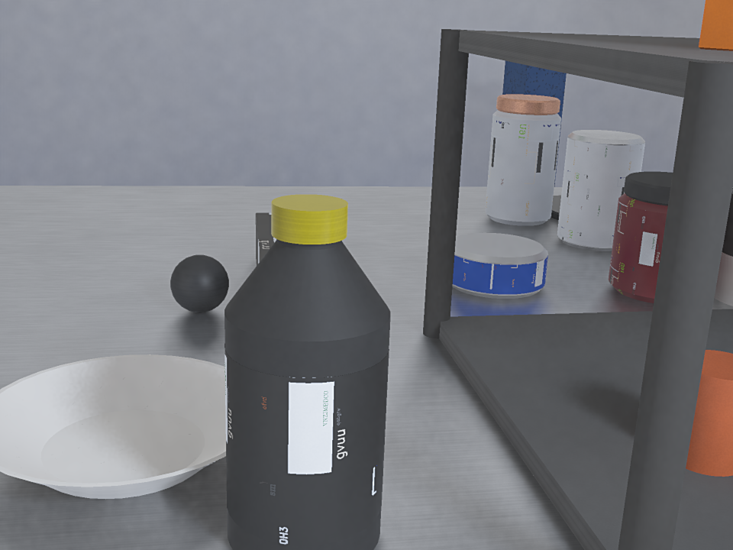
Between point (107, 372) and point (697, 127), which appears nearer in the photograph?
point (697, 127)

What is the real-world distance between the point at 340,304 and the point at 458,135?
27.0 centimetres

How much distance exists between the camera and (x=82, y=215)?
905mm

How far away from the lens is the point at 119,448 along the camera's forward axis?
0.435 meters

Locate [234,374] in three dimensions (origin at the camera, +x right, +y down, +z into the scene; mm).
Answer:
(-52, 39, 338)

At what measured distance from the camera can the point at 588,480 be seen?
1.329 feet

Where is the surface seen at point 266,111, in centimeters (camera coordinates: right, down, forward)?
(-41.4, -67.5, 354.0)

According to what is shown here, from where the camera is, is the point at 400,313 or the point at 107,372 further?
the point at 400,313

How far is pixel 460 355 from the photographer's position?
21.85 inches

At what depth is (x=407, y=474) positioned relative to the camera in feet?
1.407

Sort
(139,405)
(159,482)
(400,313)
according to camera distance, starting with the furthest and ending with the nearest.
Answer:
(400,313) > (139,405) > (159,482)

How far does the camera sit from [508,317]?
24.28 inches

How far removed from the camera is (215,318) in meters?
0.629

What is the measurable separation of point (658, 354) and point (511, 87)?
2512 mm

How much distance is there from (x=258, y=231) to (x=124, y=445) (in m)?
0.299

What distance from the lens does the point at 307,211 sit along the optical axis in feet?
1.060

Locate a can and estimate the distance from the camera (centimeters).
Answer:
[595,185], 82.6 centimeters

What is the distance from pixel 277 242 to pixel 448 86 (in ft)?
0.848
